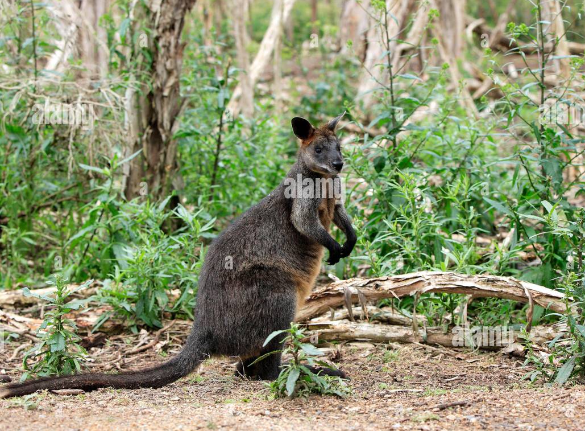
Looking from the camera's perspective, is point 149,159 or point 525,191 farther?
point 149,159

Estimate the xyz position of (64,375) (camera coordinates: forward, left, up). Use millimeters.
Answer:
(4609, 1437, -1008)

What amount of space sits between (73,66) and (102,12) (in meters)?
3.72

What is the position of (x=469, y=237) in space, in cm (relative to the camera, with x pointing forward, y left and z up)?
(572, -141, -18)

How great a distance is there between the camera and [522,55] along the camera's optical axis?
210 inches

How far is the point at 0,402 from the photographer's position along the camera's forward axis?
430 centimetres

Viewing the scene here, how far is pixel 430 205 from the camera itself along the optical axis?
6.33 metres

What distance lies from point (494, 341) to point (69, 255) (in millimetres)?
4063

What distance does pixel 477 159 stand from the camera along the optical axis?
6.52 meters

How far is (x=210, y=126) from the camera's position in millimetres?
7664

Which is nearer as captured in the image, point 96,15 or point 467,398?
point 467,398

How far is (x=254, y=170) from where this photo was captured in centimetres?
766

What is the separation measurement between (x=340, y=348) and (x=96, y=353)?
1.92m

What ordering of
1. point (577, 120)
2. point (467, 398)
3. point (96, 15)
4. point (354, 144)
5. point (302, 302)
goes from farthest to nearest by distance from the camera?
1. point (96, 15)
2. point (577, 120)
3. point (354, 144)
4. point (302, 302)
5. point (467, 398)

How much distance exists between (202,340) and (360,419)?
138 centimetres

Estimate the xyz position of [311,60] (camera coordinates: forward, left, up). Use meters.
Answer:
(21.60, -0.58, 4.62)

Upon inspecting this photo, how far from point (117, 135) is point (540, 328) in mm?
4247

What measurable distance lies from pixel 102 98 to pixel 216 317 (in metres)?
3.28

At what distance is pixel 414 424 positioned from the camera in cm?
377

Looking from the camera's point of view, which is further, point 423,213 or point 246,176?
point 246,176

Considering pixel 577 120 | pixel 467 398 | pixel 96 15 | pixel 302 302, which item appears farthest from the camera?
pixel 96 15

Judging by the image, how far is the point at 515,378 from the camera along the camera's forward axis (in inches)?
188

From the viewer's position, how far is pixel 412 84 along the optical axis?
7380 millimetres
